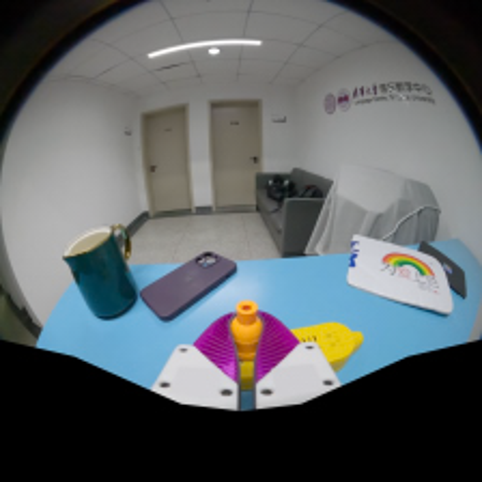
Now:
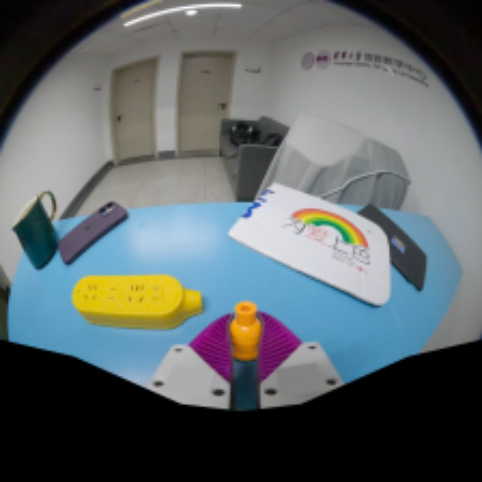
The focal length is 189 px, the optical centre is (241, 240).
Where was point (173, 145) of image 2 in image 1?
[210, 200]
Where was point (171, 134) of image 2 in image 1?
[207, 189]
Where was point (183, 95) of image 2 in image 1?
[216, 149]
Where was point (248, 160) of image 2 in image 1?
[293, 213]
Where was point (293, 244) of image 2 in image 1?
[393, 283]
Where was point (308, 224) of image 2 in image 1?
[396, 266]
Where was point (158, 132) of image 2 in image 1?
[194, 186]
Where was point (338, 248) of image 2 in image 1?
[420, 280]
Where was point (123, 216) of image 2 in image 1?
[233, 269]
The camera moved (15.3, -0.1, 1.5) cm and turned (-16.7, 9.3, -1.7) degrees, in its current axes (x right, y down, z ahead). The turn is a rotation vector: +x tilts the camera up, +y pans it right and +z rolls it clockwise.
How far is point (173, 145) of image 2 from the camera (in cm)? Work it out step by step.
In image 1: (210, 200)
Lens distortion: too large to triangulate
Depth: about 290.7 cm
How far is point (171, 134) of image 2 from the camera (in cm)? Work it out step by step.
In image 1: (207, 189)
Lens distortion: too large to triangulate
Depth: about 276.1 cm
